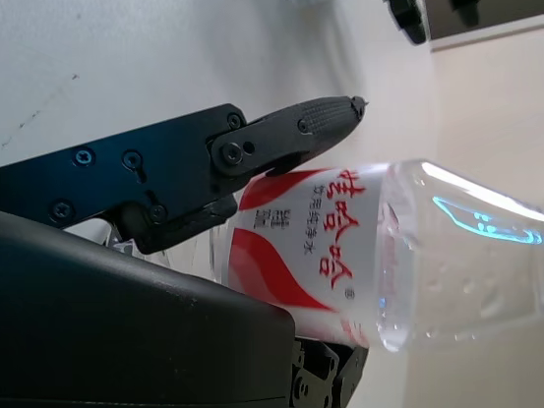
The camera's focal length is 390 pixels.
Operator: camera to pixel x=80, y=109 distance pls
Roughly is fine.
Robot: Approximately 15 cm.
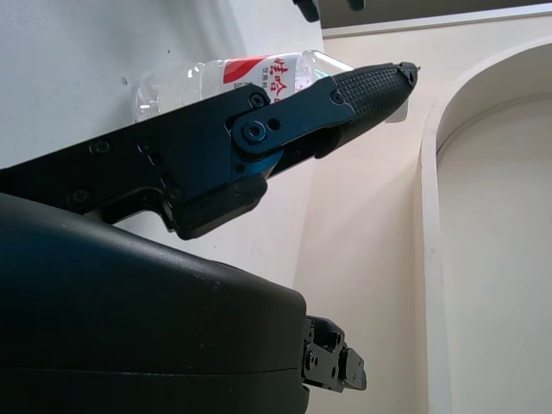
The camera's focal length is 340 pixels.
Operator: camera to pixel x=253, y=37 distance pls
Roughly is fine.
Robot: Approximately 41 cm.
